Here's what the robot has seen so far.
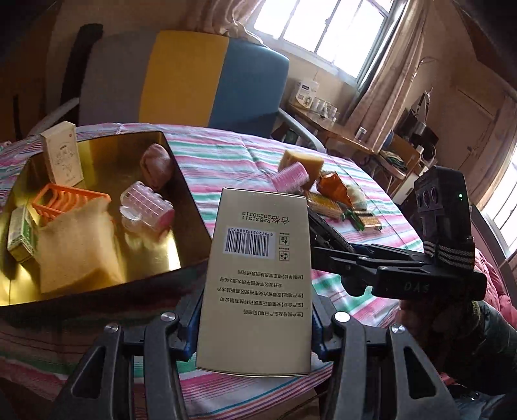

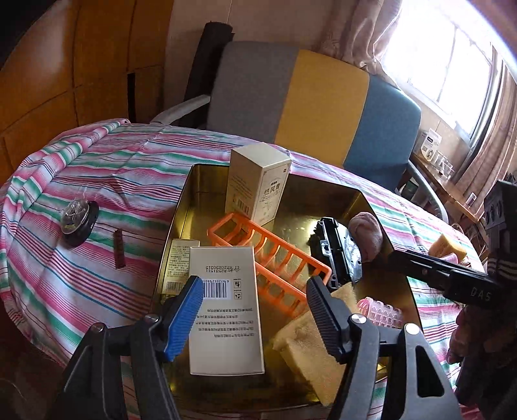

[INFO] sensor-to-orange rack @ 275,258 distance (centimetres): 23
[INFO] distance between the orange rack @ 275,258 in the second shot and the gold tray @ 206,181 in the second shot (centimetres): 14
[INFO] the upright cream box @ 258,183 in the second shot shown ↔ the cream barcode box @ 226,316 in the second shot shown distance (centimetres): 13
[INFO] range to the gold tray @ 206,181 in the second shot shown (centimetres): 27
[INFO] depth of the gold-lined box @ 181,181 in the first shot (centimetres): 23
